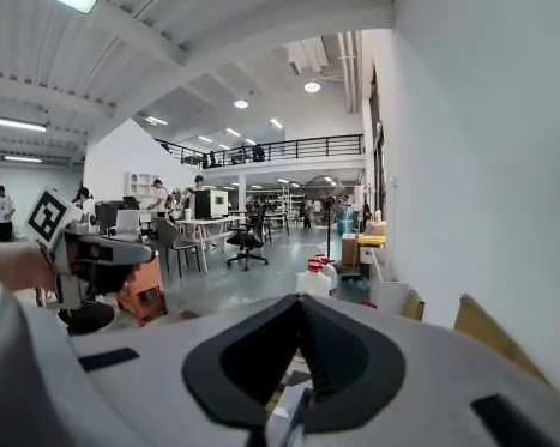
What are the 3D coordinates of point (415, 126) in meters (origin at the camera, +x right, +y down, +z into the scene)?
(0.874, -0.619, 0.880)

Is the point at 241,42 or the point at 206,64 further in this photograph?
the point at 206,64

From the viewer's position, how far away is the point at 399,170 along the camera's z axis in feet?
4.562

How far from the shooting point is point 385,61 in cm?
126.5

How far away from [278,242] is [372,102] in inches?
207.99

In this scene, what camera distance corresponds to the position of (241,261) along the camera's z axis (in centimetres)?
323.9

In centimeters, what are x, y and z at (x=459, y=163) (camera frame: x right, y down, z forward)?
(68.1, -21.4, 47.1)

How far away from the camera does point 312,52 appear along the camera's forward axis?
3572 millimetres

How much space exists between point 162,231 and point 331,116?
21.933 feet

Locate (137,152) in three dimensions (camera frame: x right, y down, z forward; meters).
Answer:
(-4.396, -2.036, 4.513)

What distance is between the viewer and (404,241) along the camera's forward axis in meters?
1.271

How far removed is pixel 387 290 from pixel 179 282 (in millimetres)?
2451

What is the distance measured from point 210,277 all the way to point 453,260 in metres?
2.690

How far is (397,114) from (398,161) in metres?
0.436

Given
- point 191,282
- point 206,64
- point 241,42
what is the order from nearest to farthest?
point 241,42 → point 206,64 → point 191,282

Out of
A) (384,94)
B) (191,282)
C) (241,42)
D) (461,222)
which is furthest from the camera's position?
(191,282)

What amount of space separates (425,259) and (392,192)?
3.643 feet

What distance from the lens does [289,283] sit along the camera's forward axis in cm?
233.6

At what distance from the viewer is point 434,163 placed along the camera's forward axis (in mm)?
694

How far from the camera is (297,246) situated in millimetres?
4373

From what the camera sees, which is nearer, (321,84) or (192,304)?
(192,304)

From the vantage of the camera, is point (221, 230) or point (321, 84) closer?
point (221, 230)

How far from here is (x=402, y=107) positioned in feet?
3.534
